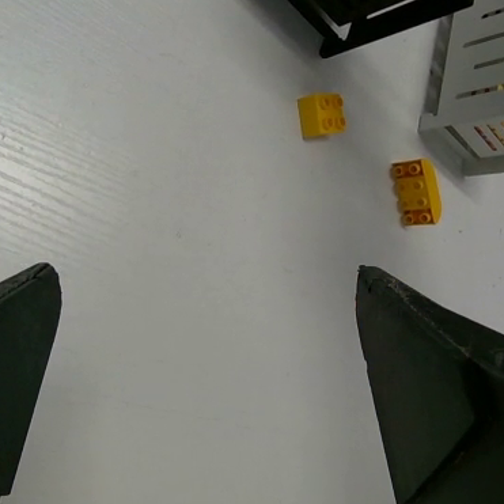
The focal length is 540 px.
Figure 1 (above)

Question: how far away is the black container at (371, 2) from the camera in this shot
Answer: 15.4in

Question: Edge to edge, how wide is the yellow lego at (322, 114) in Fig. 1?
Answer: 1.4in

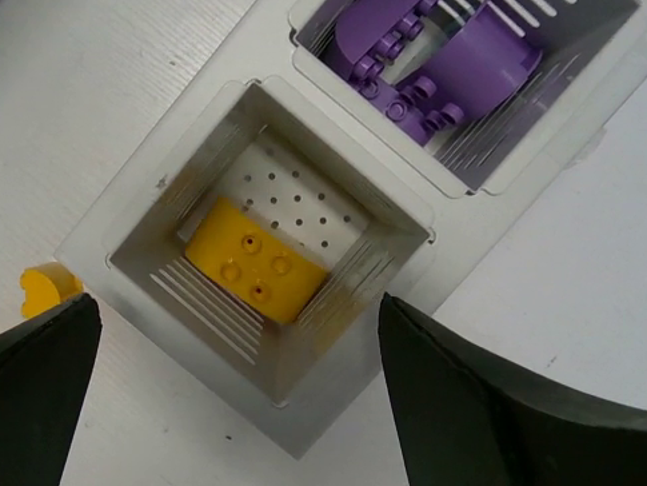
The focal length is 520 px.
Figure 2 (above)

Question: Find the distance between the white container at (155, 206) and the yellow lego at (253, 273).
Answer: 3.0in

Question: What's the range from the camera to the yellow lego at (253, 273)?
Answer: 9.2in

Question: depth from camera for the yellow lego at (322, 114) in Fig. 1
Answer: 16.5in

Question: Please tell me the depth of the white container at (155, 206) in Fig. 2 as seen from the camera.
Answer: 6.7in

